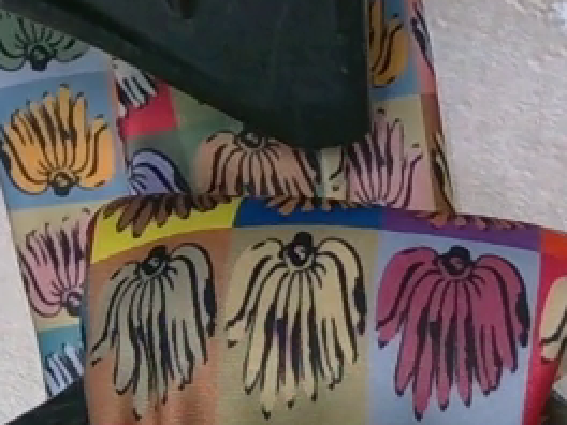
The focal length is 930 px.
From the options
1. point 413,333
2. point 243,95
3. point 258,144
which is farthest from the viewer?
point 258,144

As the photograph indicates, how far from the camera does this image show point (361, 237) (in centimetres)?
10.7

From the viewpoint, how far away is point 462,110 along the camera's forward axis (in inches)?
6.19

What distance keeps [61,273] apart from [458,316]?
0.268 feet

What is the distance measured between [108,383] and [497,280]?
0.045m

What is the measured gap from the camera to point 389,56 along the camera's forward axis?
15.3 cm

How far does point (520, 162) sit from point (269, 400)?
7.5cm

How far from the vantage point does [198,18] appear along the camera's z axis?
4.67 inches

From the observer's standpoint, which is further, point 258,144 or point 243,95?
point 258,144

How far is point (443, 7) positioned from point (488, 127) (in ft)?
0.074

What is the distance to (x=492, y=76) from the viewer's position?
157 mm

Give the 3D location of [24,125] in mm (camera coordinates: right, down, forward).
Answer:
(-43, -15, 161)

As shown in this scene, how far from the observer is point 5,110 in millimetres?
161

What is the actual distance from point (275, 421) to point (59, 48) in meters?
0.086

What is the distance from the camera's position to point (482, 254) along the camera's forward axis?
103mm

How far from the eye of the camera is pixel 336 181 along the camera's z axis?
148 mm

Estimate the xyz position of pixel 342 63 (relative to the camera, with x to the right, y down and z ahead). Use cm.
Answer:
(0.8, -2.0, 12.3)

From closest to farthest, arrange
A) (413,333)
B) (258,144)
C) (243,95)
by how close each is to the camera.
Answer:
(413,333) < (243,95) < (258,144)

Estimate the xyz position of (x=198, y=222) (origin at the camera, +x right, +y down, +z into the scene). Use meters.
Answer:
(-0.010, 0.001, 0.115)

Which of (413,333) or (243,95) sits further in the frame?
(243,95)

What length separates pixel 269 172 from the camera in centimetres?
15.0
